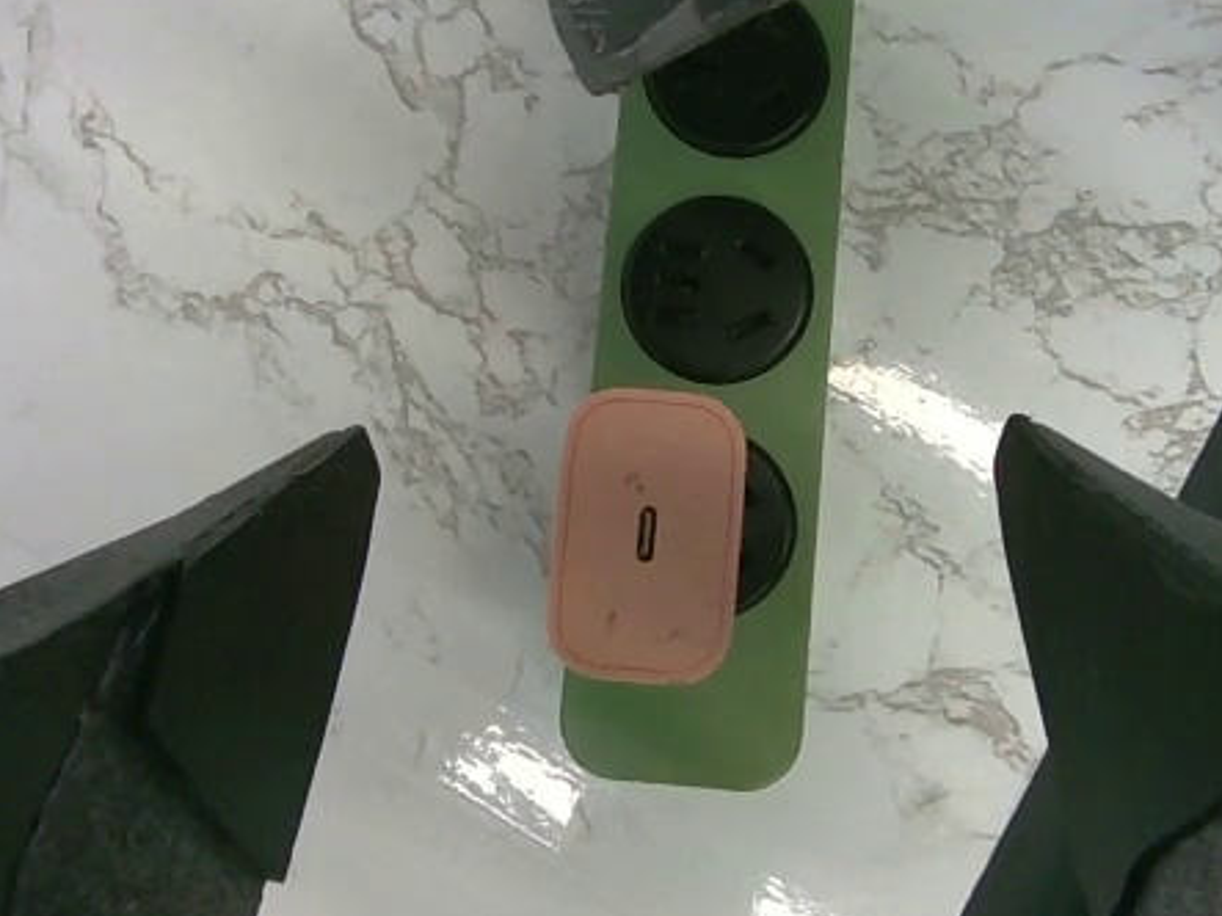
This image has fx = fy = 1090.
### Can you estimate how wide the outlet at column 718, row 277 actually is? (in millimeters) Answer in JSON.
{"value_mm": 36}

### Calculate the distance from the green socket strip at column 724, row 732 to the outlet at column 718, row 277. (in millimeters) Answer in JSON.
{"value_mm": 84}

